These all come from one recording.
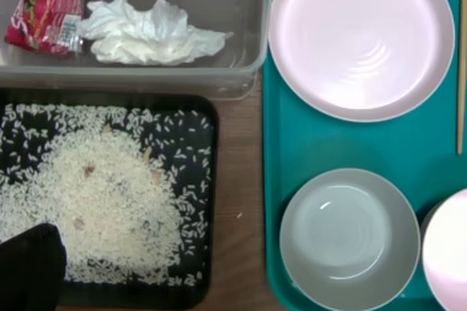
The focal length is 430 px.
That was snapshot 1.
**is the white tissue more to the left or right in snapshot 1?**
Left

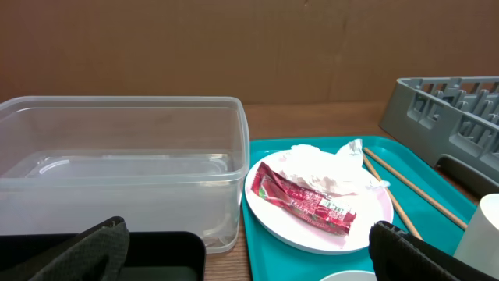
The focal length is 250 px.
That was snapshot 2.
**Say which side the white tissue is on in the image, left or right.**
Right

